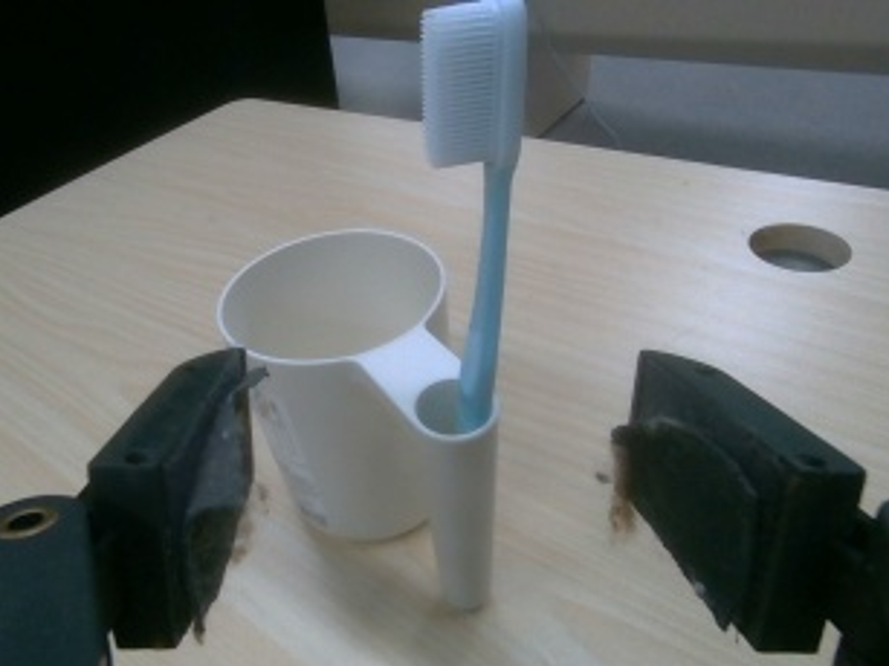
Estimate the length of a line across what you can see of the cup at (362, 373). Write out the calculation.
Actual span ≈ 13.9 cm
Edges: (307, 239), (459, 605)
Span in pixels = √((459 − 307)² + (605 − 239)²) = 396 px
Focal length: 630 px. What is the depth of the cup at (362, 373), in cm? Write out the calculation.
Distance = focal length × actual span / span in pixels = 630 × 13.9 / 396 = 22.1 cm
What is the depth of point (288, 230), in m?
0.435
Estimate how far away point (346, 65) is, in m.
2.207
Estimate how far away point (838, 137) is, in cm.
164.9
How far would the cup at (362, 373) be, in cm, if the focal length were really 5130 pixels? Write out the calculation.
Distance = focal length × actual span / span in pixels = 5130 × 13.9 / 396 = 180.1 cm
